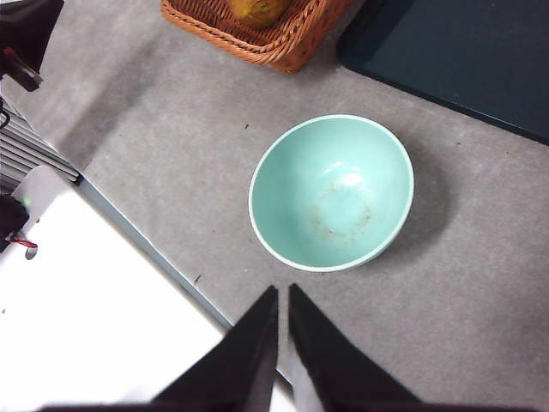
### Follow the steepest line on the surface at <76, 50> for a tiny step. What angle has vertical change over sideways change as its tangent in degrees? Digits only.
0

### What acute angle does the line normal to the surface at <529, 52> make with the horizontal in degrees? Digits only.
90

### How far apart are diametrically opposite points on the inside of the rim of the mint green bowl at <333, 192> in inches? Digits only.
4.4

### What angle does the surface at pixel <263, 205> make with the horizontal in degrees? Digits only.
73

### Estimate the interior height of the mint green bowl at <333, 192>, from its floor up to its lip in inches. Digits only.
2.4

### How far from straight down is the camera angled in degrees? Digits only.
31

